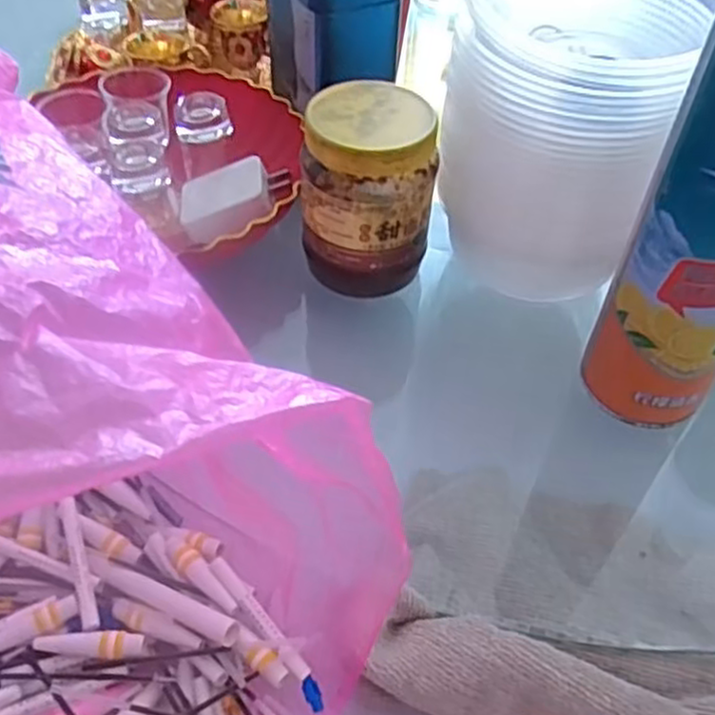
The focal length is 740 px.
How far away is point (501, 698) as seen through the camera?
28.8 centimetres

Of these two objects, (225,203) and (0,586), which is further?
(225,203)

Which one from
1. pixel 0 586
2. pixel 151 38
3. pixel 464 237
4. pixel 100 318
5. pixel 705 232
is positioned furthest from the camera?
pixel 151 38

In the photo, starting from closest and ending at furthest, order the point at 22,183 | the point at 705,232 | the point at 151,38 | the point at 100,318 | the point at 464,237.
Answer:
the point at 100,318 → the point at 22,183 → the point at 705,232 → the point at 464,237 → the point at 151,38

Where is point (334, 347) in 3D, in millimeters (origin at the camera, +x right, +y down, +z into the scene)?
(-16, -7, 525)

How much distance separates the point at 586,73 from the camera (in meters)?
0.35

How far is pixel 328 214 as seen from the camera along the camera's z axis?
1.323 ft

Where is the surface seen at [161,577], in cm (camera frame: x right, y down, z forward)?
(-9.0, 10.1, 34.1)

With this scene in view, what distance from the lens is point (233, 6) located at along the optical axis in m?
0.59

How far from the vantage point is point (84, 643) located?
31.5 centimetres

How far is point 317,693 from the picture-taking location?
1.004 ft

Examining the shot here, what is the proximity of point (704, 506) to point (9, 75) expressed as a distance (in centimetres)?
54.6

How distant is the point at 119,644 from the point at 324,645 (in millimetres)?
86

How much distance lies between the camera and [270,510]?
1.036ft

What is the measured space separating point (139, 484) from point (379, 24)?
31.3cm

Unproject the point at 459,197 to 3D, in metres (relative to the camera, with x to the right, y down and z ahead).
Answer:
(0.057, -0.089, 0.412)

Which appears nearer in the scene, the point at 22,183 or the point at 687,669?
the point at 22,183

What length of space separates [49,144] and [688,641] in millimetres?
348

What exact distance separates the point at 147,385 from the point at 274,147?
32.7 cm

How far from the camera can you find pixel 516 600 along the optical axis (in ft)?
1.09

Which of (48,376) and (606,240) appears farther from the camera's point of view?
(606,240)

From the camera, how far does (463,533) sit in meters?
0.35

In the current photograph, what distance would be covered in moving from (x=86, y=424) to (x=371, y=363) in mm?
359
